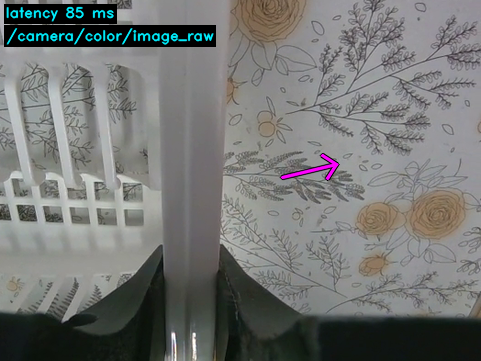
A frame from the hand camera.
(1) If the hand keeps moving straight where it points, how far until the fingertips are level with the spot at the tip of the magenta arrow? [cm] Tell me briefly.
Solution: Around 9.6 cm forward.
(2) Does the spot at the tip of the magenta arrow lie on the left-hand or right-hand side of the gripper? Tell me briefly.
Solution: Confirmed: right.
